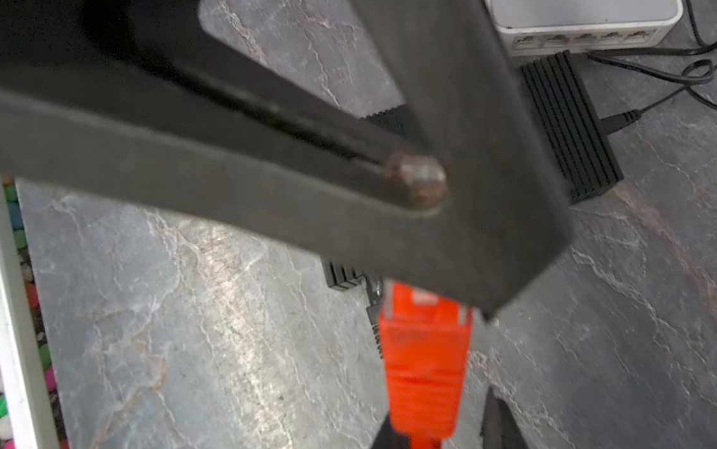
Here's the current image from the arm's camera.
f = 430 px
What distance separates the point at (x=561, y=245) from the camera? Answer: approx. 46 mm
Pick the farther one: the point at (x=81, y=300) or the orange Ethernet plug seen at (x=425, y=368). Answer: the point at (x=81, y=300)
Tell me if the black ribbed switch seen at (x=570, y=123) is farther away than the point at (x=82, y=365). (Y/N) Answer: N
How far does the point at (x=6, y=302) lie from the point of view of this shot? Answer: approx. 248 mm
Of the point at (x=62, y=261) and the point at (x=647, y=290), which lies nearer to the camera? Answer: the point at (x=647, y=290)
